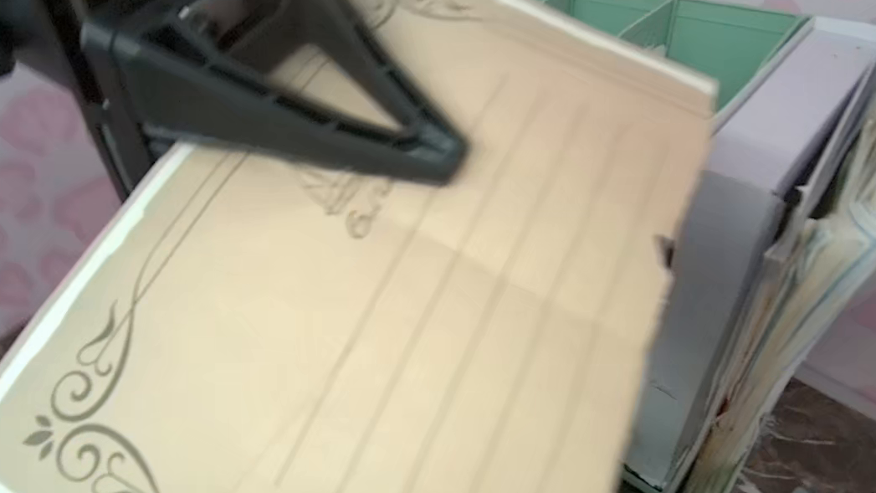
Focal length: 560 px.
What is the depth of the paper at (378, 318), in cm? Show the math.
Physical size: about 12.9 cm
Edge pixels: (150, 175), (619, 469)
Size in the image = sqrt((619 - 150)^2 + (469 - 175)^2) = 554 px
Depth = focal length * physical size / size in the image = 560 * 12.9 / 554 = 13.0 cm
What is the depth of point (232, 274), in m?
0.134
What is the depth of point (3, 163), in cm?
63.6
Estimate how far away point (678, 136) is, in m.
0.157
